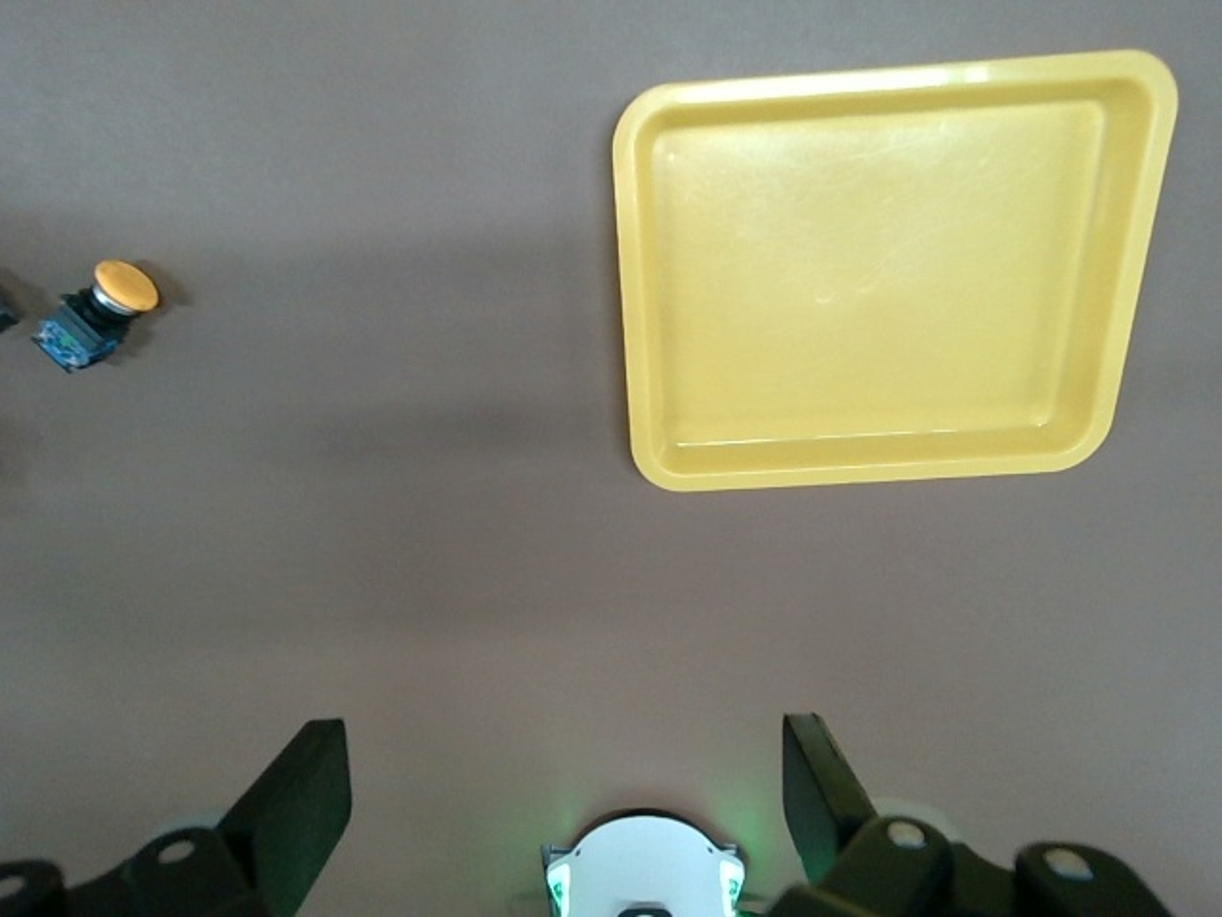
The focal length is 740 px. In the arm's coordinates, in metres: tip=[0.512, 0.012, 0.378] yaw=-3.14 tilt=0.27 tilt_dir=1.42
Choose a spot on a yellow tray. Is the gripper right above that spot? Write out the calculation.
Yellow tray: at (881, 266)
Where the gripper would land: (616, 344)
Gap right in the image ≈ 0.177 m
Gap up in the image ≈ 0.053 m
Image right, in the arm's axes = (cos(yaw), sin(yaw)) = (cos(-3.14), sin(-3.14)) = (-1.000, -0.002)
Image up, in the arm's axes = (-sin(yaw), cos(yaw)) = (0.002, -1.000)
Move = gap right × image right + gap up × image up = 0.177 × (-1.000, -0.002) + 0.053 × (0.002, -1.000) = (-0.177, -0.053) m
New position = tip + move = (0.512, 0.012) + (-0.177, -0.053) = (0.335, -0.041) m
Distance to move = √((-0.177)² + (-0.053)²) = 0.185 m
Lined up (within 0.02 m)? 0.185 ≥ 0.02, so no
